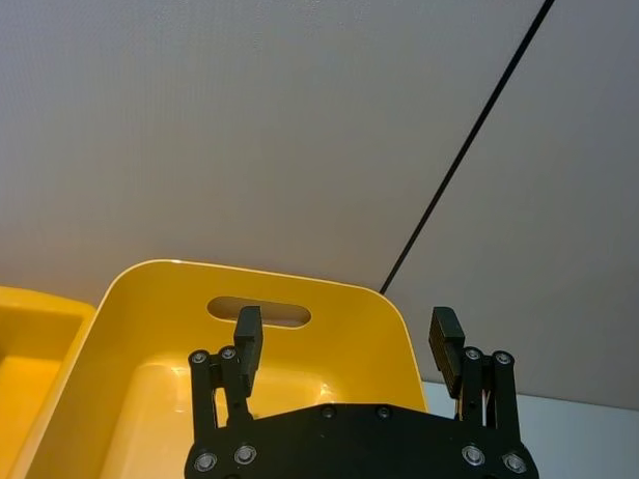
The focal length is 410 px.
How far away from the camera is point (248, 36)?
0.616 feet

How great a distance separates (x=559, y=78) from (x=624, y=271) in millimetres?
173

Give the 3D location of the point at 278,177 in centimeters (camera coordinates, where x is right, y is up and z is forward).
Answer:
(-2.4, 3.7, 24.2)

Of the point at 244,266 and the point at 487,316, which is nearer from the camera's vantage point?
the point at 244,266

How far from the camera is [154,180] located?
9.61 inches

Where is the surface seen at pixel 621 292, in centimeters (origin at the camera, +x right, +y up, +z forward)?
(23.2, -4.1, 30.8)

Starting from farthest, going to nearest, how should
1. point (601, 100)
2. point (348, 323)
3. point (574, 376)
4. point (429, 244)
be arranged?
1. point (574, 376)
2. point (348, 323)
3. point (429, 244)
4. point (601, 100)

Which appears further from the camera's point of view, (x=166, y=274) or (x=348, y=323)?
(x=348, y=323)

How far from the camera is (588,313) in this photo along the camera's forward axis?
32.7 cm

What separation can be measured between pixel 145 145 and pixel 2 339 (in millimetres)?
196

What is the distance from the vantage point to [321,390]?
1.199ft

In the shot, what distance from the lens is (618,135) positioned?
218mm

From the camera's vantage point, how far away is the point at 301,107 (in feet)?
0.693

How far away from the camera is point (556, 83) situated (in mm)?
199

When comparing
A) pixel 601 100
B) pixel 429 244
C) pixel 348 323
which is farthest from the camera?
pixel 348 323

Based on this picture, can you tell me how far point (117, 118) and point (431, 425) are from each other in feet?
0.684

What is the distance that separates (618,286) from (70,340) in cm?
41.1

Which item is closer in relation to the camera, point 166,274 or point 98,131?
point 98,131

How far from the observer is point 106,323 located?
0.834ft

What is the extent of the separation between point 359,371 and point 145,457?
0.570 feet

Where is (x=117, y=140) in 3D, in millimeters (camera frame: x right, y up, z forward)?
(-112, 55, 225)

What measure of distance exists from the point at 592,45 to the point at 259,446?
0.219 m

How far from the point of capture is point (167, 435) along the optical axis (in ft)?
1.020
